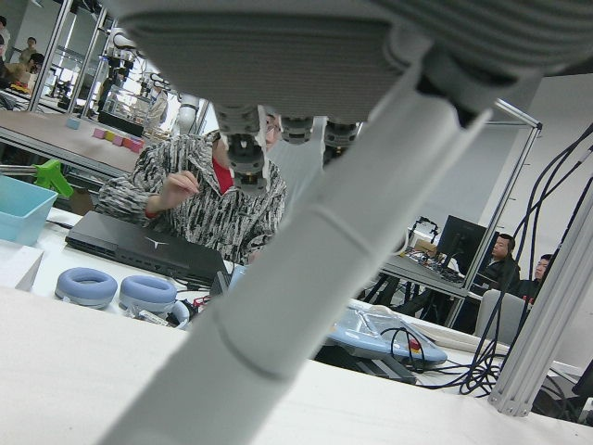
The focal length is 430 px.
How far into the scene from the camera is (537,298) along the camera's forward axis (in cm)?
70.3

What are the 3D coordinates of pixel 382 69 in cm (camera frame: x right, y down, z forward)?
(1.7, -3.1, 8.8)

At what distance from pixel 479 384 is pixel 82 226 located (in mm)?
895

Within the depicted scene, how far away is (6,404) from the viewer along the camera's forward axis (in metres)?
0.322

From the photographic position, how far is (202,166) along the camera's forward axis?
130.9 centimetres

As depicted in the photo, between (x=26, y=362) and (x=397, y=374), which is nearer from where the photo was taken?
(x=26, y=362)

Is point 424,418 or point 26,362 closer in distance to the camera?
point 26,362

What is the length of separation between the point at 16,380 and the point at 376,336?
1.886ft

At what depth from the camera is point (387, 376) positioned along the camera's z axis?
2.388 ft

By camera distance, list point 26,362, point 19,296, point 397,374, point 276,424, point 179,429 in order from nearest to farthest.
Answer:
1. point 179,429
2. point 26,362
3. point 276,424
4. point 19,296
5. point 397,374

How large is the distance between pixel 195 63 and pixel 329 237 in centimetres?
5.0

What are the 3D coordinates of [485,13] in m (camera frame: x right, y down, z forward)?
(0.027, -0.030, 0.061)

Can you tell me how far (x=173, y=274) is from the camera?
0.951 metres

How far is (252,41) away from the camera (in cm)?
8.4

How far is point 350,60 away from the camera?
0.087 meters

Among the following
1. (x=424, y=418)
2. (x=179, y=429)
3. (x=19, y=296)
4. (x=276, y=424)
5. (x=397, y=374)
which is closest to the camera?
(x=179, y=429)

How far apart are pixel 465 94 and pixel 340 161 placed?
0.023 meters

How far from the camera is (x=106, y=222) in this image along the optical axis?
3.474 feet

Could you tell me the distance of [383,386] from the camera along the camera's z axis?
62.0cm

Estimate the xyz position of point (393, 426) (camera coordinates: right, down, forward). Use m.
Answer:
(0.116, 0.250, 0.520)

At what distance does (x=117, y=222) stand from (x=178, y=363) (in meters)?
1.117

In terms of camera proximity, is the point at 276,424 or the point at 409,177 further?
the point at 276,424
